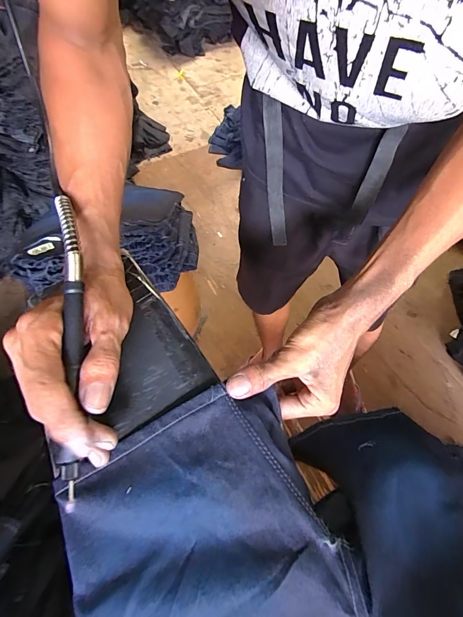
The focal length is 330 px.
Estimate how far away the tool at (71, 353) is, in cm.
24.5
